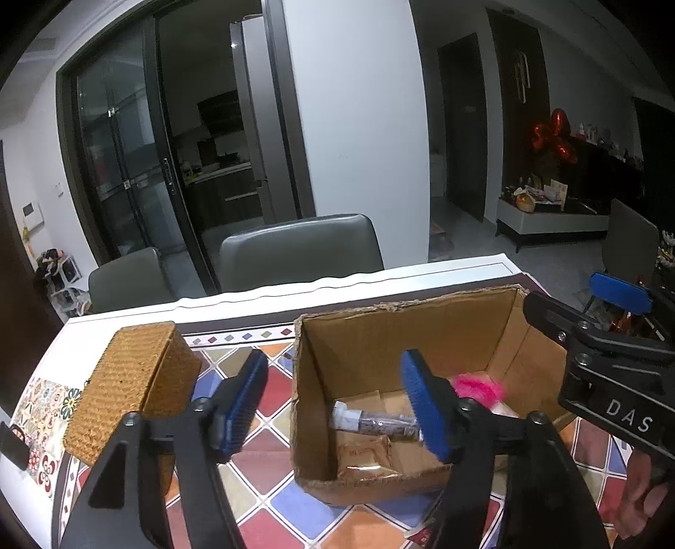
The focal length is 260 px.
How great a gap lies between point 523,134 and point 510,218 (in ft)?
2.762

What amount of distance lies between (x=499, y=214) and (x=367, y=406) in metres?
2.446

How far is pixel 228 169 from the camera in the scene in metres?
2.784

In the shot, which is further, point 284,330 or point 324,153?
point 324,153

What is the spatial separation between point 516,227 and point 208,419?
242.6 cm

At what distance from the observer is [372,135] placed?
3.435 ft

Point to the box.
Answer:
(307, 422)

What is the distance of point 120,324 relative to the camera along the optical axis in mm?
520

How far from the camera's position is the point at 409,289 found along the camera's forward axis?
49.5cm

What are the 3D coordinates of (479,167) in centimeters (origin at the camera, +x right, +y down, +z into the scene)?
(154.2, -127.5, 225.0)

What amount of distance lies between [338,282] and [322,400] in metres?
0.302

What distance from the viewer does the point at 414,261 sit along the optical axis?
4.757 ft

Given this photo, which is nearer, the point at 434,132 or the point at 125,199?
the point at 125,199

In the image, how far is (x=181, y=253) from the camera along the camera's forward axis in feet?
4.724

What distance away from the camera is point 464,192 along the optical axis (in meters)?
2.715

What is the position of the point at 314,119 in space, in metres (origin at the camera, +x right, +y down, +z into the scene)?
(-0.092, -0.747, 0.987)

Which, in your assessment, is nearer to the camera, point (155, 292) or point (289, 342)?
point (289, 342)

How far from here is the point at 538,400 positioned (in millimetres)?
188
